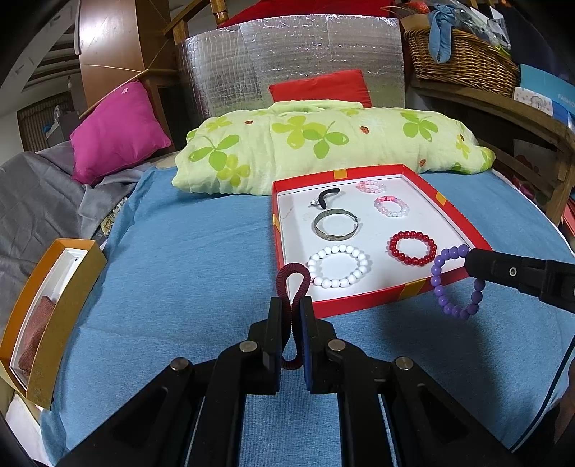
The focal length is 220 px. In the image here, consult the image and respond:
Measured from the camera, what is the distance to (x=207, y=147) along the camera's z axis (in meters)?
0.41

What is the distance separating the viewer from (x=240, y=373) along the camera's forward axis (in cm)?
6.5

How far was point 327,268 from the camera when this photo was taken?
250 millimetres

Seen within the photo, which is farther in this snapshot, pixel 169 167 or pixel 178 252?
pixel 169 167

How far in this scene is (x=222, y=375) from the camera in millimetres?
63

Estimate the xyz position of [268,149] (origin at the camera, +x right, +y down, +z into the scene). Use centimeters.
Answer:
(-3.7, -19.1, 40.5)

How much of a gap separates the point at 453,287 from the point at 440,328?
59mm

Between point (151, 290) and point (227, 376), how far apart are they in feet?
0.91

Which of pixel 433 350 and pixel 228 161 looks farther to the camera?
pixel 228 161

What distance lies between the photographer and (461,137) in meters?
0.37

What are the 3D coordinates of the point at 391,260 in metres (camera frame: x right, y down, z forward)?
(0.123, 0.017, 0.241)

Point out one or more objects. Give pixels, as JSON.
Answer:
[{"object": "purple bead bracelet", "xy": [455, 284]}]

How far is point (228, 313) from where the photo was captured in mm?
230

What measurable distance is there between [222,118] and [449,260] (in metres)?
0.57

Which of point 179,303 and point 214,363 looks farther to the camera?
point 179,303

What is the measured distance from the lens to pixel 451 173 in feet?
1.32

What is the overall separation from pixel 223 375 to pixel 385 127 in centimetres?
48.5

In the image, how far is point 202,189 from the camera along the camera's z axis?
42.3 cm
